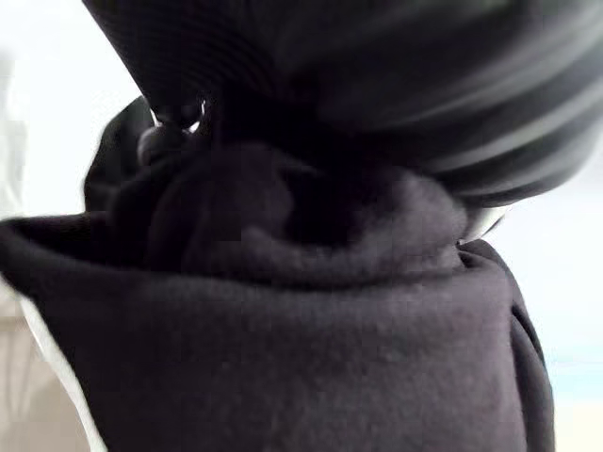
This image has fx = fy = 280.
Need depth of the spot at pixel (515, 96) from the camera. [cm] about 5.1 cm
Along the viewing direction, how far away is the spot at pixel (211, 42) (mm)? about 61 mm
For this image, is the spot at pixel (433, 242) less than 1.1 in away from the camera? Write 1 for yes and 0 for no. 0
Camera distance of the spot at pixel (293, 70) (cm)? about 5.9 cm
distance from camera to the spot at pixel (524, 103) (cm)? about 5.2 cm
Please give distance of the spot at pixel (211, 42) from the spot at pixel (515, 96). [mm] about 61 mm
